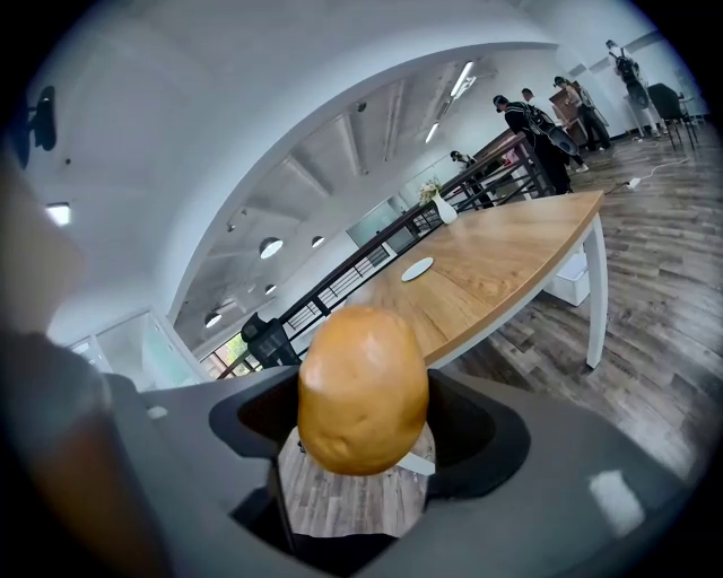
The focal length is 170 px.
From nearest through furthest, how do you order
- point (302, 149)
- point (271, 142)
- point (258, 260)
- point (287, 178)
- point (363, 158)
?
point (271, 142) → point (302, 149) → point (287, 178) → point (363, 158) → point (258, 260)

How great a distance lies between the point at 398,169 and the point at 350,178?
1.84 metres

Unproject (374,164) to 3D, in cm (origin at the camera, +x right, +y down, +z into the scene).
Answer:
(42.7, -453.3, 560.1)

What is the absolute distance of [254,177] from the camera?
50.60 inches

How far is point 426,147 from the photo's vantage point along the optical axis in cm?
486.8

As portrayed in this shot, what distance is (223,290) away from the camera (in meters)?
4.90

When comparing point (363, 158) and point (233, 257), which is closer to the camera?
point (233, 257)

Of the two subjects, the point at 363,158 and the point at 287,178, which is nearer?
the point at 287,178

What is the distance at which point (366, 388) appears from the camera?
6.4cm

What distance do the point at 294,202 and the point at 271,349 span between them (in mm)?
5046

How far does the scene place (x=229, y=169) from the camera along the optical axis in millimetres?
1149

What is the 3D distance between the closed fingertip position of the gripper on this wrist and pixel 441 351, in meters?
0.25

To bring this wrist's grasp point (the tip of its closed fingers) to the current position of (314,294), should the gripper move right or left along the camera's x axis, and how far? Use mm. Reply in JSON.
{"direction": "left", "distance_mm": 411}

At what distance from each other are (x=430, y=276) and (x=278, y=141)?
1.60 m

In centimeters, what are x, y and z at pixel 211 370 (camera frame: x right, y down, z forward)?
(-558.7, 316.3, 469.7)

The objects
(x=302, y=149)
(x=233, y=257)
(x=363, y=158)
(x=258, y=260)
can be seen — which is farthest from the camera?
(x=258, y=260)

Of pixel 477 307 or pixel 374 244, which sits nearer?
pixel 477 307

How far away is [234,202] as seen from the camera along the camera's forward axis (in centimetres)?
135.5

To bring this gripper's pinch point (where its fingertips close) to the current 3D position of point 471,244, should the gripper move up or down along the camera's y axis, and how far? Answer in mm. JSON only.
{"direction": "up", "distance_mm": 199}

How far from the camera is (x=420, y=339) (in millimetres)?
342

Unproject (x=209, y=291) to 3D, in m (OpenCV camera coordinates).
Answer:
(-4.910, 0.205, 4.391)

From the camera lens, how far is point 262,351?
138.5 cm

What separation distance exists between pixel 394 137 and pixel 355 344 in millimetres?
6580

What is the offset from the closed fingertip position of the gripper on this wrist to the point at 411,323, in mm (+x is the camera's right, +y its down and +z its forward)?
(129, 42, 308)

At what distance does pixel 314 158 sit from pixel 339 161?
110.9 cm

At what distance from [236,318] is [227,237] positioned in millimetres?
2787

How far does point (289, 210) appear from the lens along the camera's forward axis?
203.06 inches
